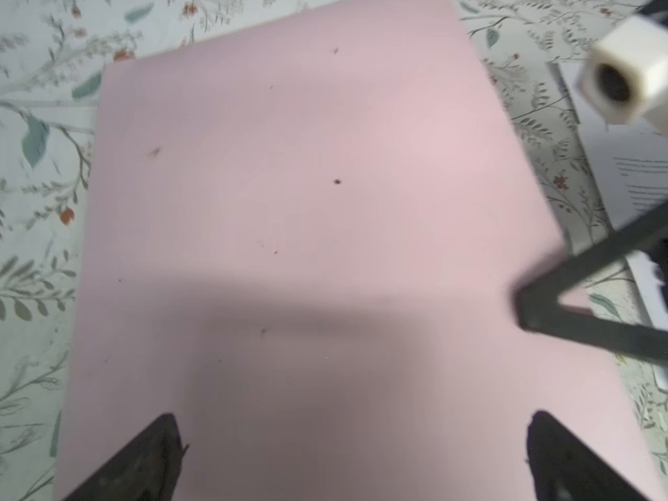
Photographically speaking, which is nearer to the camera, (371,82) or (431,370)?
(431,370)

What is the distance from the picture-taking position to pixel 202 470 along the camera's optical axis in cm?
15.2

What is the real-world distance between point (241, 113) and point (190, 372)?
0.439ft

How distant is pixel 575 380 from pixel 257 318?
0.13 m

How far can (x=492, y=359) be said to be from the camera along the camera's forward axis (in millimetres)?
140

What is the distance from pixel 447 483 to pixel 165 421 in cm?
10.1

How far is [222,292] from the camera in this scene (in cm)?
17.3

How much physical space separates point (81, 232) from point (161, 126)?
7.9cm

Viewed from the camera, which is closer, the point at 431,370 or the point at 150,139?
the point at 431,370

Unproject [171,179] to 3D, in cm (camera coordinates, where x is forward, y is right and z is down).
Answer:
(20.5, -9.2, -3.8)

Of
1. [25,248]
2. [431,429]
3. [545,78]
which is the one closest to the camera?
[431,429]

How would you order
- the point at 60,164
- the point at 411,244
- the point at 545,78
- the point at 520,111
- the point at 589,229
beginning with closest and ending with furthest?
1. the point at 411,244
2. the point at 60,164
3. the point at 589,229
4. the point at 520,111
5. the point at 545,78

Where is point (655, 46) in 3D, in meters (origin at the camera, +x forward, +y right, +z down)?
(0.128, 0.127, -0.075)

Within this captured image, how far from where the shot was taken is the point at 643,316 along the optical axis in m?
0.25

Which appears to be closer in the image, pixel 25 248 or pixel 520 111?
pixel 25 248

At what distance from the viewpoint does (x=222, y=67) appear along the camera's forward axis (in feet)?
0.75

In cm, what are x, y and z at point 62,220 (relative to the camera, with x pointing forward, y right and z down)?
(22.9, -16.9, -1.9)

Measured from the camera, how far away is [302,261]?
168 mm

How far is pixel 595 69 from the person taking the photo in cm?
15.0

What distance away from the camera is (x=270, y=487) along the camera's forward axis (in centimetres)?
14.4

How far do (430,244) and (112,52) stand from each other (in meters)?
0.29

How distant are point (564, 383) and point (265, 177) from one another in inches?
6.27

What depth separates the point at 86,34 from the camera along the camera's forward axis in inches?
11.22
